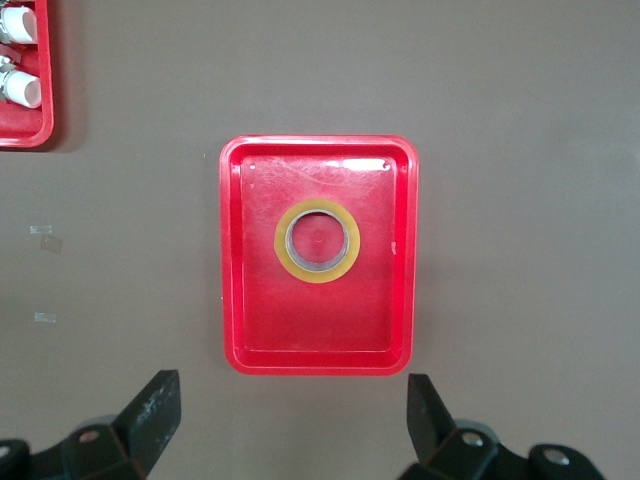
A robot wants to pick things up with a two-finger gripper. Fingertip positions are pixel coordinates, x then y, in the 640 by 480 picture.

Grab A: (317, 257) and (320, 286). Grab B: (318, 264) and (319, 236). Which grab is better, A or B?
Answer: A

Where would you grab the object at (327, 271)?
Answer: [[335, 242], [364, 247]]

